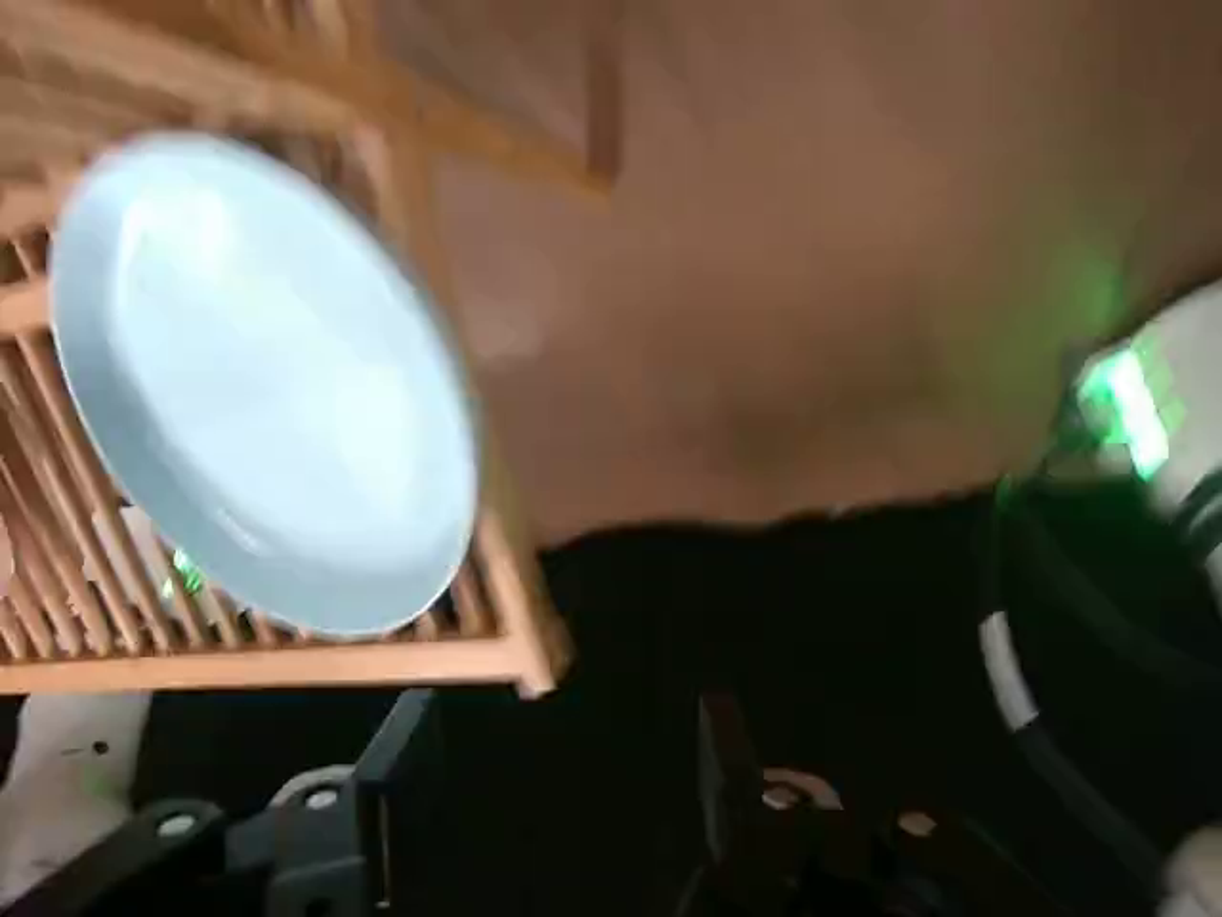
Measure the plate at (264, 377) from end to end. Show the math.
Physical size: about 17.4 cm
Edge pixels: (79, 185), (450, 578)
Size in pixels = sqrt((450 - 79)^2 + (578 - 185)^2) = 540 px
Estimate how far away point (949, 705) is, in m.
0.63
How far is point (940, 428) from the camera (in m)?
0.60
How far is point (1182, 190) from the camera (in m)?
0.39
